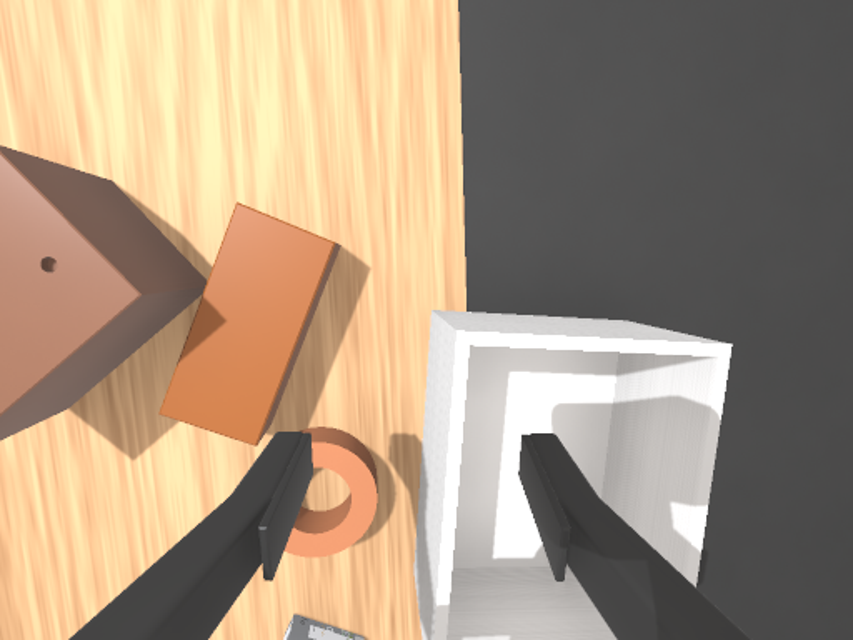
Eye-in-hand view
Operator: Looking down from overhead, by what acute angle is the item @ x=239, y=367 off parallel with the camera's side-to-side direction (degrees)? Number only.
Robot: 68
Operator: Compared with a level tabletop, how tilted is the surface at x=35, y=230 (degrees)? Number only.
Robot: 0
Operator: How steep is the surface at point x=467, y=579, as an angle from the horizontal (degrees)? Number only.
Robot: 90
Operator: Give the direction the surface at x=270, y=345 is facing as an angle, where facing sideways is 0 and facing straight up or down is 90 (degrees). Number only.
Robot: 90
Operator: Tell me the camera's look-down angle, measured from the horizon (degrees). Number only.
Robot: 80
